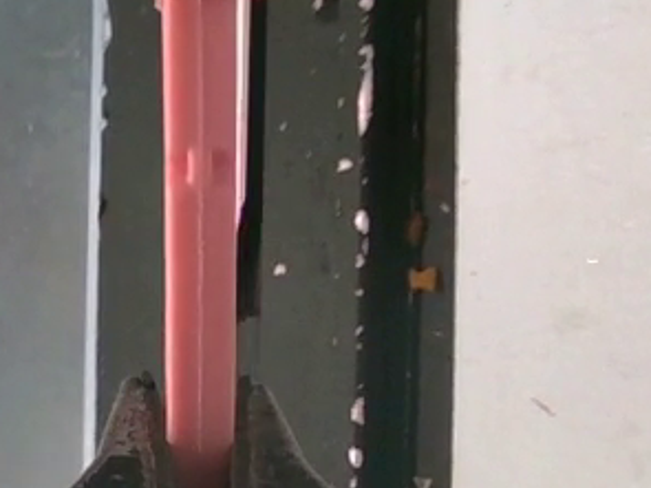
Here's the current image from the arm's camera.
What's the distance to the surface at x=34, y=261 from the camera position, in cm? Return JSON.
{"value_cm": 37.4}
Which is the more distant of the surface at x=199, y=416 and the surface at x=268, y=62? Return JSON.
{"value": "surface at x=268, y=62"}
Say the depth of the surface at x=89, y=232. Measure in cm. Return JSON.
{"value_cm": 35.2}
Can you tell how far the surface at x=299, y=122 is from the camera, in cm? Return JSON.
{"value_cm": 29.2}
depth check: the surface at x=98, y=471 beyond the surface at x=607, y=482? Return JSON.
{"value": false}
